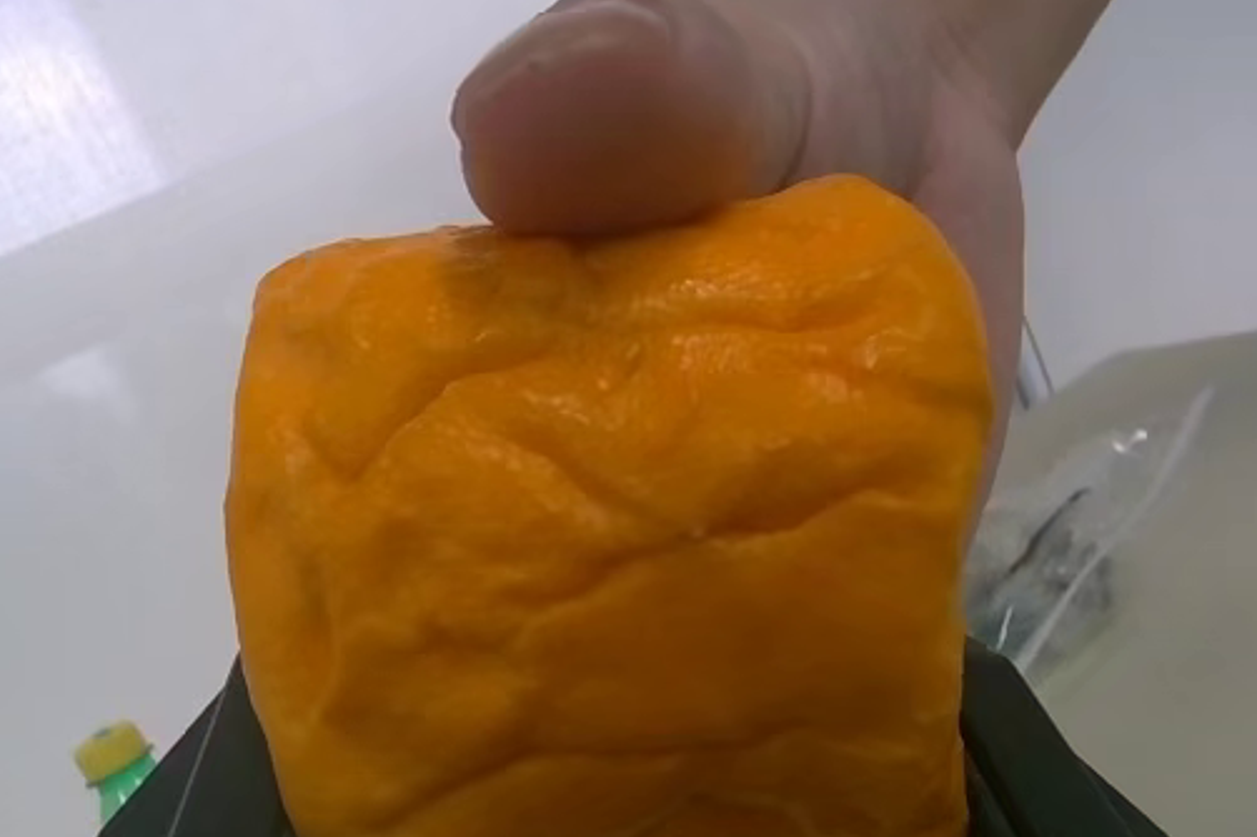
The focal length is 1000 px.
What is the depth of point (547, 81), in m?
0.067
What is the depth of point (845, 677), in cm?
6.4
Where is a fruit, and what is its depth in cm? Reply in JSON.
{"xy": [597, 519], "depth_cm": 6.3}
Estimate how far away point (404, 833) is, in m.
0.066
